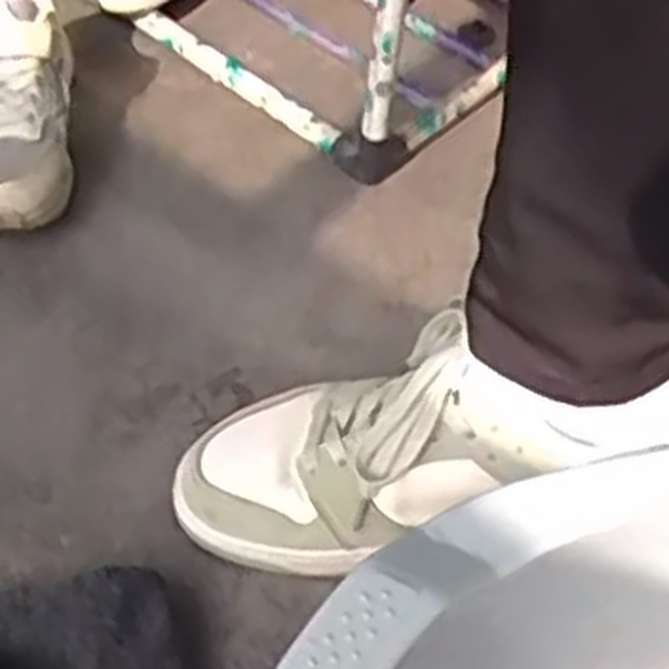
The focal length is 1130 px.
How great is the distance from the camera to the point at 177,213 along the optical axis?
0.69m

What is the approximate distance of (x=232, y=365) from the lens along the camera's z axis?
61.1 centimetres

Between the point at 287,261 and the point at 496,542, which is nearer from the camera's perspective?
the point at 496,542

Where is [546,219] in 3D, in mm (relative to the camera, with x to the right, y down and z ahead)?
(71, -38, 403)

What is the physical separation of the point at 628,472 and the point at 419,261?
30.2 centimetres

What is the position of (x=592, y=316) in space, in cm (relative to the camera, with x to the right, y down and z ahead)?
(9.2, -0.5, 42.9)

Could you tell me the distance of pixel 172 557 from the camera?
1.748 ft

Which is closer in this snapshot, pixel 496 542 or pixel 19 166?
pixel 496 542

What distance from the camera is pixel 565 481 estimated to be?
1.227 feet

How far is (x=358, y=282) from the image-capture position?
0.66m

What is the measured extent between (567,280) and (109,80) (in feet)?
1.48

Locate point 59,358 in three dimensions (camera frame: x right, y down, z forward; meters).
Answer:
(-0.149, 0.013, 0.598)

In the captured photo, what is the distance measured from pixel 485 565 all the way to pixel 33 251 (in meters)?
0.40

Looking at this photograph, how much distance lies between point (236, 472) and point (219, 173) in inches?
10.17

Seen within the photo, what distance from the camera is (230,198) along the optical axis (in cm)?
70.3

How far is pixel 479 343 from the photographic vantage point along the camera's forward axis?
0.47 meters

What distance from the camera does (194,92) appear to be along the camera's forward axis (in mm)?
751

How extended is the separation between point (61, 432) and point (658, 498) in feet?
1.01

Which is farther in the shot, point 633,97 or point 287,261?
point 287,261

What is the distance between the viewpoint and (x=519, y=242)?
419mm

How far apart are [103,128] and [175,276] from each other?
139 mm
